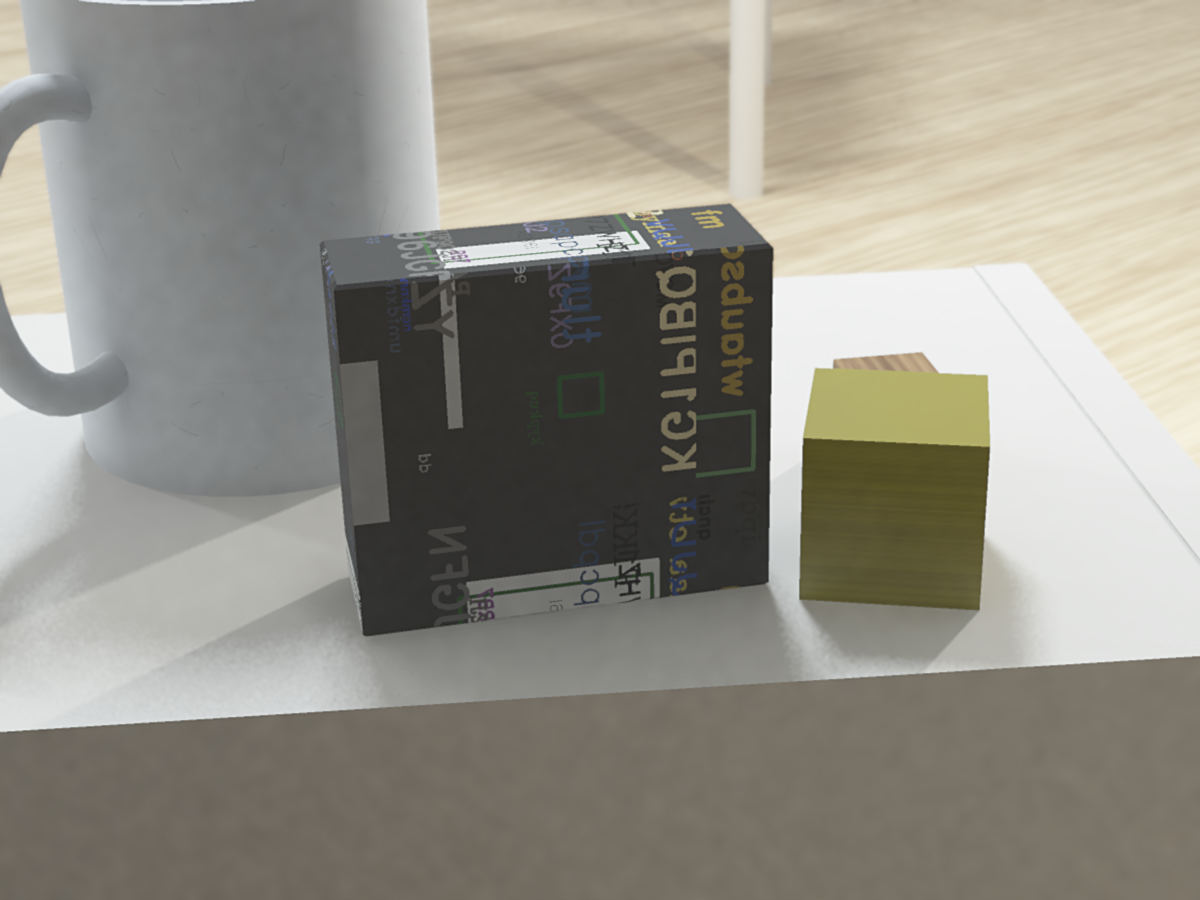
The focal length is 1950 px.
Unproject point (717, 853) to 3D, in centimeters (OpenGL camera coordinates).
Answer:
(2.3, -8.1, -39.0)

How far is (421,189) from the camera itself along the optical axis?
45.5 centimetres

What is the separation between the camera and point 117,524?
442mm

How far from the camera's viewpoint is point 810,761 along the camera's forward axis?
38.2cm

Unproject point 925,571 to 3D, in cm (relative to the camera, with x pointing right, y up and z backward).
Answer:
(6.6, -2.5, -39.5)

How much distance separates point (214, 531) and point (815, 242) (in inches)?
45.37

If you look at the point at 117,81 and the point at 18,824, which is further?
the point at 117,81

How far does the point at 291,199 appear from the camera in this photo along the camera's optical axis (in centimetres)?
42.7

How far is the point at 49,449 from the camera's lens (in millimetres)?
480

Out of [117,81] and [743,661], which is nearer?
[743,661]

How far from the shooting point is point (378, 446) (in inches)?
14.81

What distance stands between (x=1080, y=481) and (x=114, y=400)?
0.225 m

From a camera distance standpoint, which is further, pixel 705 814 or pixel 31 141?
pixel 31 141

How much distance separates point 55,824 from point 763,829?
0.138 metres

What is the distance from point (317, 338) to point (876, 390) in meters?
0.127

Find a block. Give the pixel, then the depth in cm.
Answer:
(894,488), 38.9 cm

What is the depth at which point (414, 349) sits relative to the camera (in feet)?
1.212

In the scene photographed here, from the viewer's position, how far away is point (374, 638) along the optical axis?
0.393m
